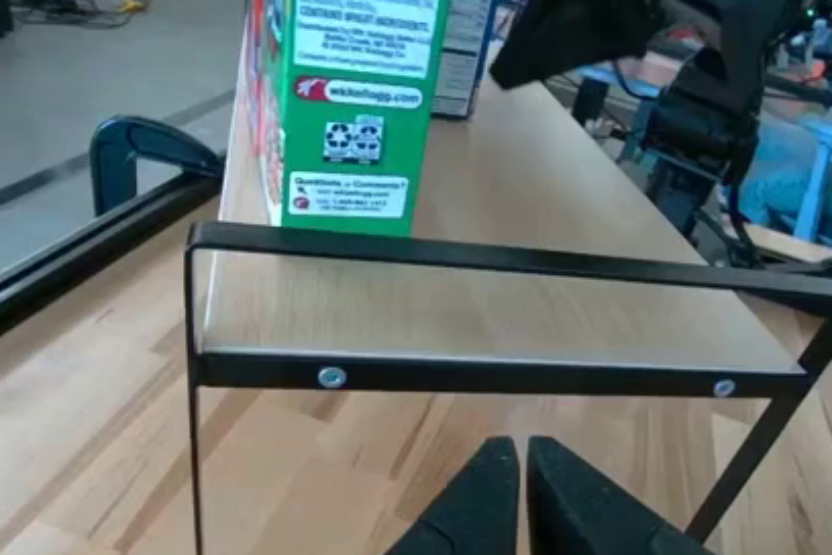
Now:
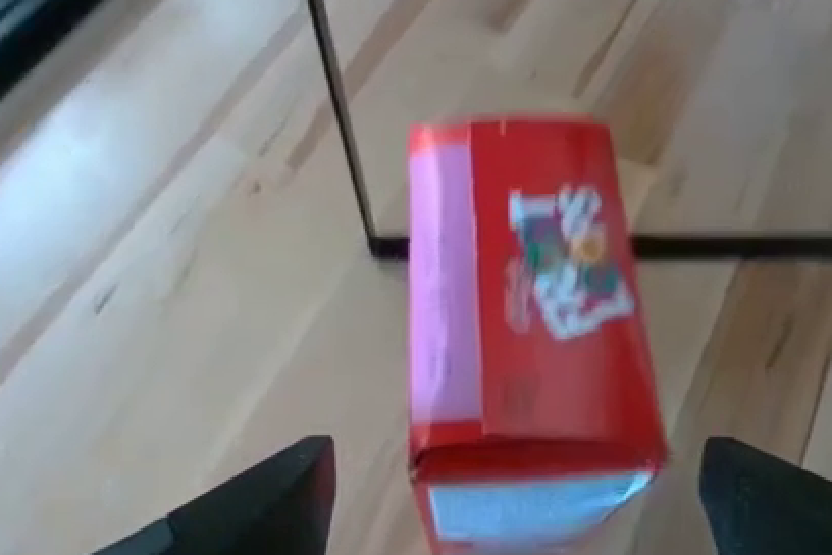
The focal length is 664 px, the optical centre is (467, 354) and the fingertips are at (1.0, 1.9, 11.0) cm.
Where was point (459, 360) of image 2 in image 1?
out of view
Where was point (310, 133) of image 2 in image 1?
[144, 513]
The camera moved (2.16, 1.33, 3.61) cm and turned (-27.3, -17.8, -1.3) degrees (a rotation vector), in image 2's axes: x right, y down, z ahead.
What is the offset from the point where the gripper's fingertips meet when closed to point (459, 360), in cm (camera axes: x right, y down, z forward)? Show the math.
In image 1: out of view, so can't triangulate
Estimated depth ≈ 10.7 cm
Right of the camera = (x - centre x) · depth / focal length = (459 - 467) · 10.7 / 664 = -0.1 cm
Down from the camera = (y - centre y) · depth / focal length = (360 - 354) · 10.7 / 664 = 0.1 cm
Offset = (right, down, depth) - fingertips = (-0.1, 0.1, 10.7) - (1.0, 1.9, 11.0) = (-1.1, -1.8, -0.3) cm
Between the fingers? no
